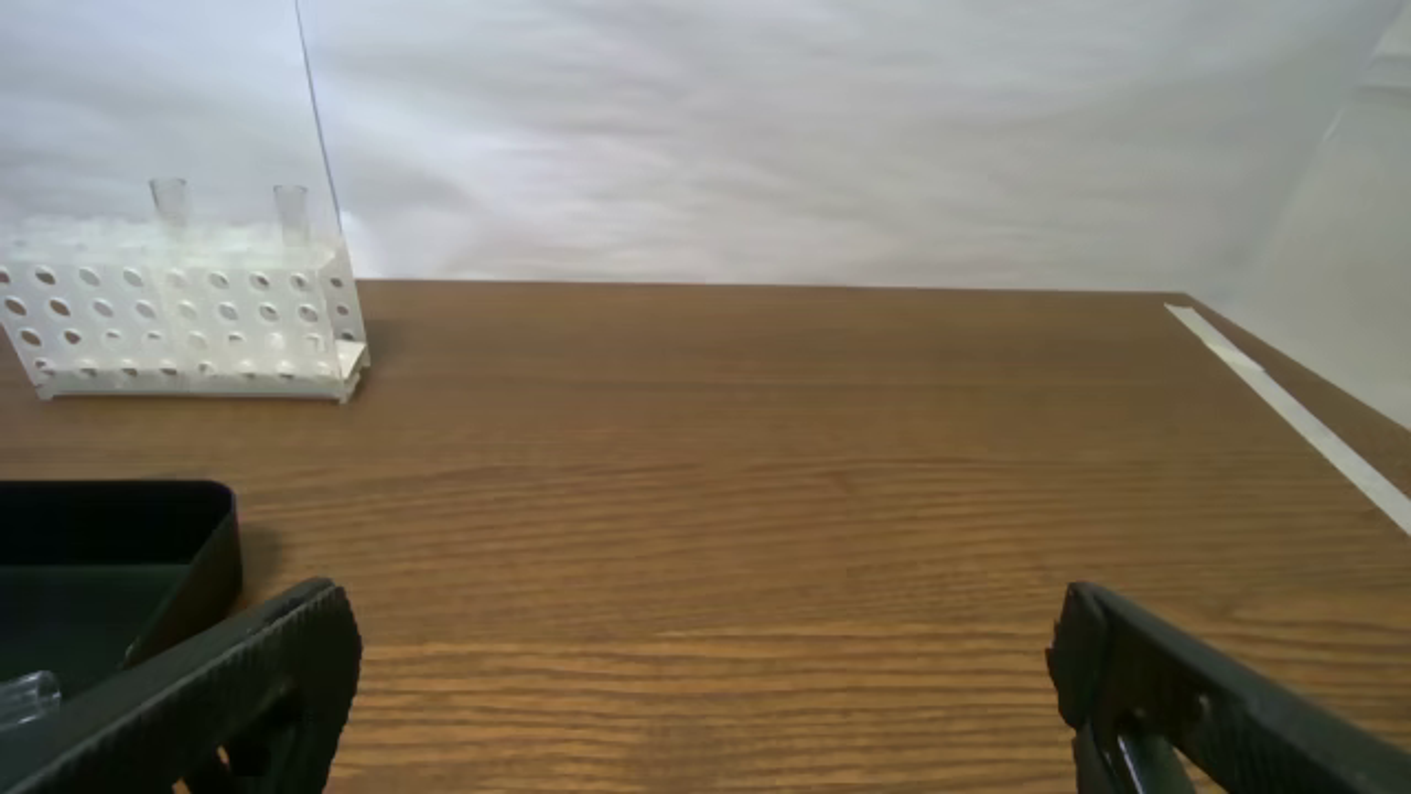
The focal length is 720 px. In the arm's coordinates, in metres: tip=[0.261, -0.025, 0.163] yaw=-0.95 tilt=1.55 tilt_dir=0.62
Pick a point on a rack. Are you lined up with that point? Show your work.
Rack: pixel (190, 320)
Spot straight below the gripper: below the picture
Offset right in the picture ≈ -0.299 m
Offset up in the picture ≈ 0.309 m
Picture right, in the arm's axes = (cos(yaw), sin(yaw)) = (cos(-0.95), sin(-0.95)) = (0.582, -0.813)
Picture up, in the arm's axes = (-sin(yaw), cos(yaw)) = (0.813, 0.582)
Move = offset right × picture right + offset up × picture up = -0.299 × (0.582, -0.813) + 0.309 × (0.813, 0.582) = (0.077, 0.423) m
Target = tip + move = (0.261, -0.025) + (0.077, 0.423) = (0.338, 0.398) m
Distance to move = √(0.077² + 0.423²) = 0.430 m
Lined up (within 0.02 m)? 0.430 ≥ 0.02, so no
